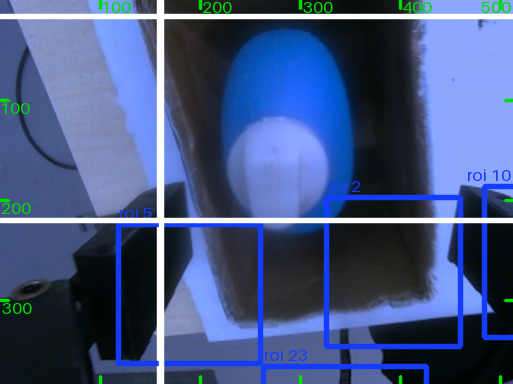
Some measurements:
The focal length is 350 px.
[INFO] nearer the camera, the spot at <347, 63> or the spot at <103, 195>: the spot at <347, 63>
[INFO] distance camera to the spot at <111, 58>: 12.6 in
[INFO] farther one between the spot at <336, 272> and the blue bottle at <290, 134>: the spot at <336, 272>
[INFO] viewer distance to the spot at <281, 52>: 5.0 in
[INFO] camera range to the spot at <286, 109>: 4.6 in
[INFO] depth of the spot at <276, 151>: 3.9 in
